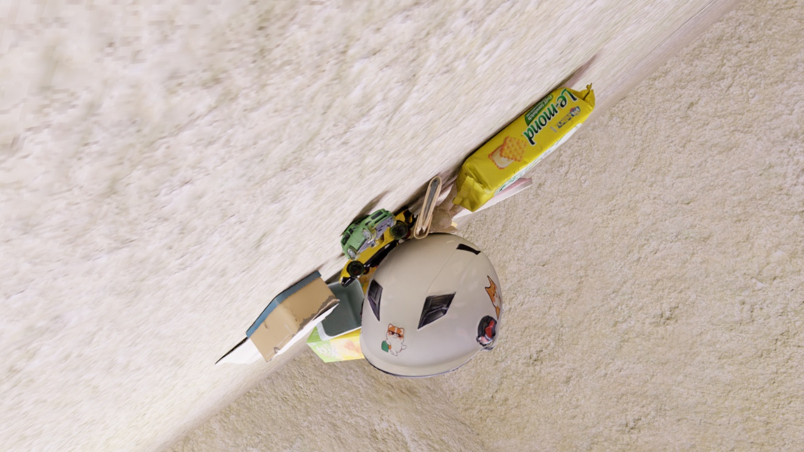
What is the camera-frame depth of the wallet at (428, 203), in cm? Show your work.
Edge pixels: (440, 176), (417, 239)
Actual size parallel to the image plane: about 9.8 cm
Apparent size = sqrt((440 - 417)^2 + (239 - 176)^2) = 67 px
Focal length: about 580 px
Distance from the camera = focal length * actual size / apparent size = 580 * 9.8 / 67 = 84.8 cm
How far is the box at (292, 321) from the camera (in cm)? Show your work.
Edge pixels: (253, 343), (329, 288)
Actual size parallel to the image plane: about 13.9 cm
Apparent size = sqrt((329 - 253)^2 + (343 - 288)^2) = 94 px
Distance from the camera = focal length * actual size / apparent size = 580 * 13.9 / 94 = 85.8 cm
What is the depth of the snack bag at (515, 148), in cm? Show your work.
Edge pixels: (453, 201), (592, 89)
Actual size parallel to the image plane: about 28.0 cm
Apparent size = sqrt((592 - 453)^2 + (201 - 89)^2) = 179 px
Distance from the camera = focal length * actual size / apparent size = 580 * 28.0 / 179 = 90.7 cm
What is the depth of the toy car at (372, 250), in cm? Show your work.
Edge pixels: (407, 208), (340, 283)
Actual size parallel to the image plane: about 15.1 cm
Apparent size = sqrt((407 - 340)^2 + (283 - 208)^2) = 101 px
Distance from the camera = focal length * actual size / apparent size = 580 * 15.1 / 101 = 86.7 cm
